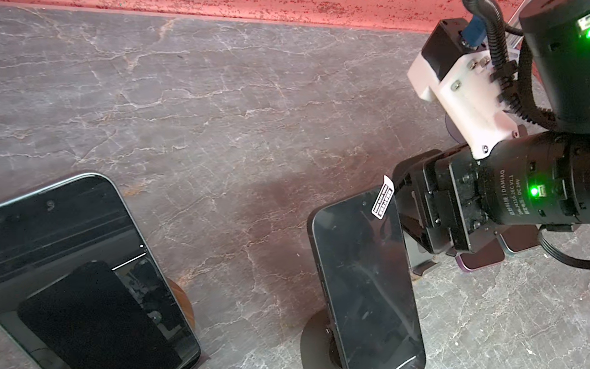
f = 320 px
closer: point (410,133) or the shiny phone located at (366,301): shiny phone located at (366,301)
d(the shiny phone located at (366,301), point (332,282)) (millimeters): 31
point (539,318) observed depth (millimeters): 335
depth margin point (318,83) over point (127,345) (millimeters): 269
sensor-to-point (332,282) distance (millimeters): 200
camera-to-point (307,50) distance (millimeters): 514
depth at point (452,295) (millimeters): 332
